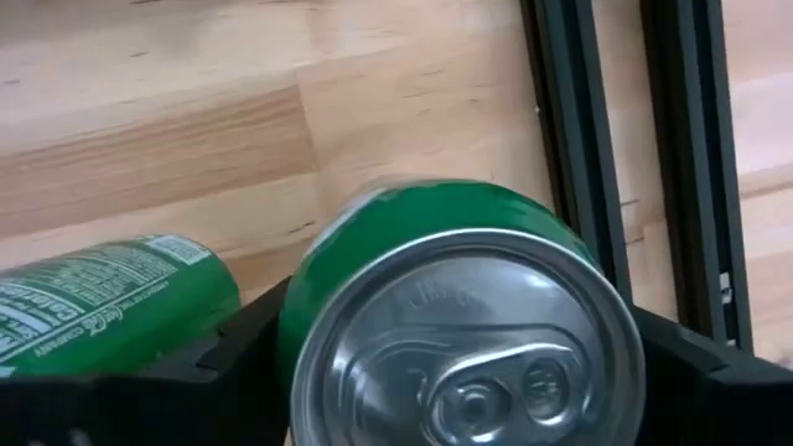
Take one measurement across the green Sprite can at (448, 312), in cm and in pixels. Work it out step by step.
Actual size ≈ 6.1 cm
Edges: (281, 312), (628, 312)
Size in pixels = 628 - 281 = 347 px
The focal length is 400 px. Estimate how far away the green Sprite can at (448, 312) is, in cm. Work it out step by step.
Distance from the camera = focal length * actual size / size in pixels = 400 * 6.1 / 347 = 7.0 cm
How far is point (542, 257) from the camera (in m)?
0.068
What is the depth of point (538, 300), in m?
0.068
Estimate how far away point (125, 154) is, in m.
0.159
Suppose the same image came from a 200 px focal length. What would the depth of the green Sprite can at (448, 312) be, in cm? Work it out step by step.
Distance from the camera = focal length * actual size / size in pixels = 200 * 6.1 / 347 = 3.5 cm
